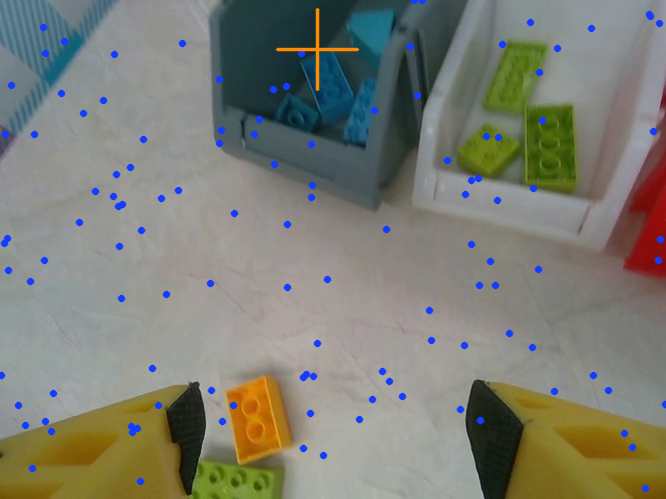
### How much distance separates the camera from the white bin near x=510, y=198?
Around 254 mm

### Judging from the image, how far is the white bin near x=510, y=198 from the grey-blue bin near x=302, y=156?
Around 146 mm

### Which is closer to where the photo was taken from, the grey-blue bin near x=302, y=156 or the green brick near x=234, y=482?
The green brick

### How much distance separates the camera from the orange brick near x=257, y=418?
Around 269 mm

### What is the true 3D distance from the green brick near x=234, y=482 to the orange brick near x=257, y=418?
Around 41 mm

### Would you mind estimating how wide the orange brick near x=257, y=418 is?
Around 36 mm

